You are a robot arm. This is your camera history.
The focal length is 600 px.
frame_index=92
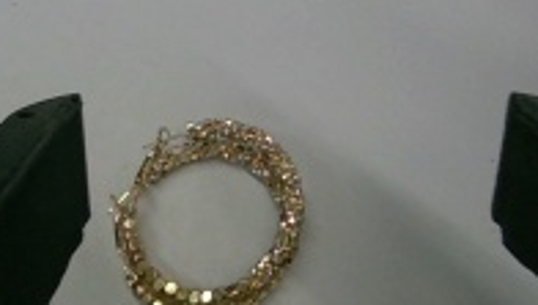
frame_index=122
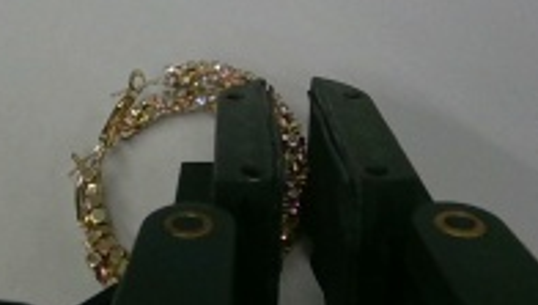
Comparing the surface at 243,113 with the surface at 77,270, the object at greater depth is the surface at 77,270.
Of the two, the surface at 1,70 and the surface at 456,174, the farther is the surface at 1,70.
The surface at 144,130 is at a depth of 12.1 centimetres.
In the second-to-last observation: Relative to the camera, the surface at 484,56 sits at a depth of 15.6 centimetres.
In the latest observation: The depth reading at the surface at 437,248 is 6.7 centimetres.
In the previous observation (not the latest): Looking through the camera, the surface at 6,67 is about 17.2 centimetres away.
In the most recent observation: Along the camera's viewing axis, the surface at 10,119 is 12.6 centimetres out.
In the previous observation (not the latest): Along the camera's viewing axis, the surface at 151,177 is 15.0 centimetres out.
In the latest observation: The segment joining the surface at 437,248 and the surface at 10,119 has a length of 9.7 centimetres.
